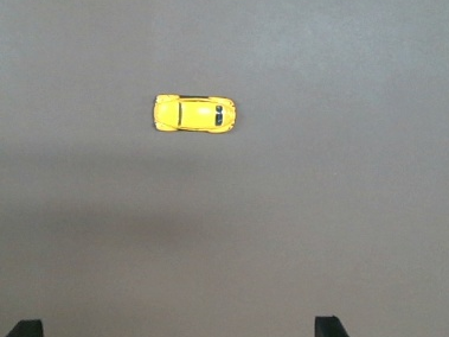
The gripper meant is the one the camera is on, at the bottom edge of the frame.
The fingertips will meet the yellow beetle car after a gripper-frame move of one inch to the left, three inches up and seventeen inches forward.
